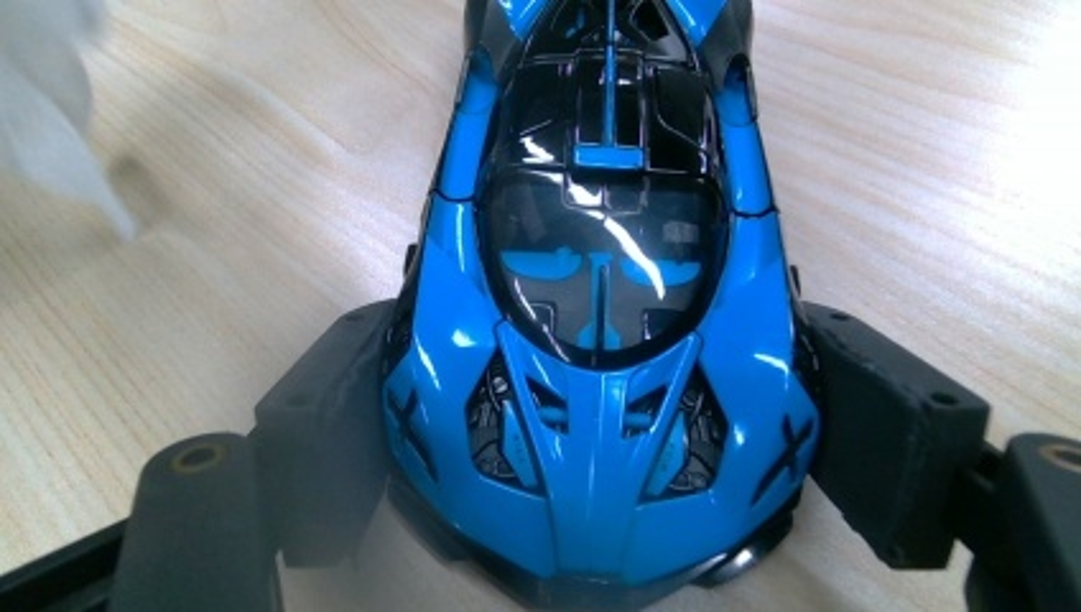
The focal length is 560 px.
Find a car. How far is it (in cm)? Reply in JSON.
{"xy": [602, 422], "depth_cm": 7.1}
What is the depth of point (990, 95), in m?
0.147
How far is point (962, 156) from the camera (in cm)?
13.6
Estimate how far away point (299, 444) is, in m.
0.061
